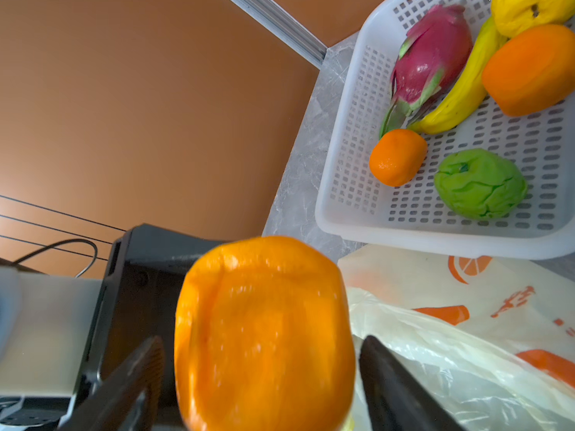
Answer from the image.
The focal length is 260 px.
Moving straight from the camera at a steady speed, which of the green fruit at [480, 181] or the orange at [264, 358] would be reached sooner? the orange
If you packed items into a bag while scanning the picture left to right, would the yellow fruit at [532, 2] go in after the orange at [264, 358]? yes
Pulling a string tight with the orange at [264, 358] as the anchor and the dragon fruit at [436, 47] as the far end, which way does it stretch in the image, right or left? right
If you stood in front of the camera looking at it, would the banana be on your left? yes
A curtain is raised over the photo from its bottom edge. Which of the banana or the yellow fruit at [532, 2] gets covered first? the banana
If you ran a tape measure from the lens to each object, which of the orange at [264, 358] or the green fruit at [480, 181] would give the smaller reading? the orange
